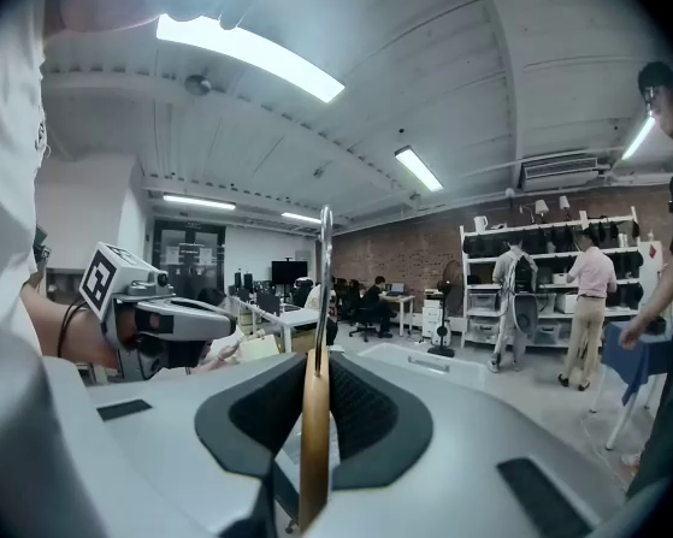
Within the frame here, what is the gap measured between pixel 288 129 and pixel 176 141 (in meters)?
1.445

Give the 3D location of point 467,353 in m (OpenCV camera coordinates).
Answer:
(2.061, 1.319, 2.373)

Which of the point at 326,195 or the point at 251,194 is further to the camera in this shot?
the point at 326,195

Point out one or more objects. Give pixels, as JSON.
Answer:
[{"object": "hanger", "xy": [316, 441]}]

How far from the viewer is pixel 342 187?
126.41 inches

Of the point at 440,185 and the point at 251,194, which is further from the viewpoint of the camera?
the point at 251,194

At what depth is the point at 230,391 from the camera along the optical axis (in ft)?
0.200

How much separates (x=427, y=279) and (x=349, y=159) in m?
2.868

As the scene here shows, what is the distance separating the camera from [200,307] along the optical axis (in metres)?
0.188

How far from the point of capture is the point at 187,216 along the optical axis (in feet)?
10.378

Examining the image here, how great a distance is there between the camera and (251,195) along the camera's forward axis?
10.413 ft

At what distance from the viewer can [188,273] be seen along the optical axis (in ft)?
12.150

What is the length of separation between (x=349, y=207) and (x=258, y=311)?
10.149 feet

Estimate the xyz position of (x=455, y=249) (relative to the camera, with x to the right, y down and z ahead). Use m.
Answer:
(2.395, -0.371, 3.286)

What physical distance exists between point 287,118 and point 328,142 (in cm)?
57.8

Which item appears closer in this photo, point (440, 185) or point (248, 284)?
point (440, 185)

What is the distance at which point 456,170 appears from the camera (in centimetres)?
242.5

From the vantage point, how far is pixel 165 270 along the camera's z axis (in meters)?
3.318
